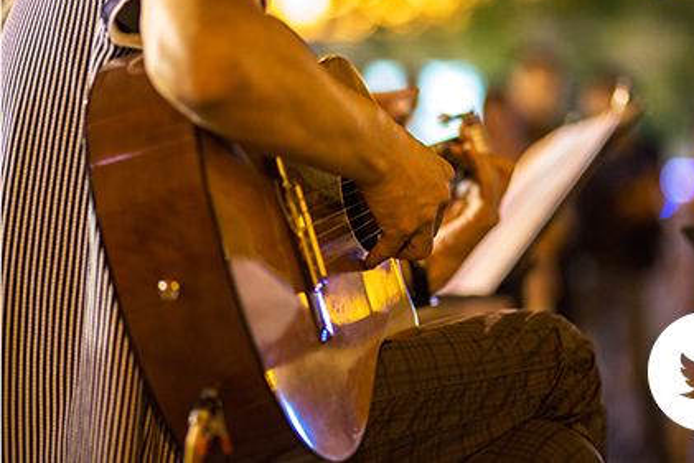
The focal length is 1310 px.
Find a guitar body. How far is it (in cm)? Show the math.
Pixel: (238, 275)
Endpoints: (99, 74), (356, 447)
Apparent size = sqrt((356 - 99)**2 + (447 - 74)**2) = 453 px
Actual size ~ 34.4 cm
Depth = focal length * actual size / apparent size = 1310 * 34.4 / 453 = 99.5 cm
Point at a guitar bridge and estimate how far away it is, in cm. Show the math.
Pixel: (307, 249)
Endpoints: (281, 159), (328, 338)
Apparent size = sqrt((328 - 281)**2 + (338 - 159)**2) = 185 px
Actual size ~ 14.9 cm
Depth = focal length * actual size / apparent size = 1310 * 14.9 / 185 = 105.5 cm
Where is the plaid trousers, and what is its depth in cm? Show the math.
Pixel: (487, 392)
Endpoints: (371, 406), (599, 383)
Apparent size = sqrt((599 - 371)**2 + (406 - 383)**2) = 229 px
Actual size ~ 21.7 cm
Depth = focal length * actual size / apparent size = 1310 * 21.7 / 229 = 124.1 cm
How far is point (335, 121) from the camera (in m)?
0.990
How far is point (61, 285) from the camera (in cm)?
103.4
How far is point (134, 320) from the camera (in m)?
0.997
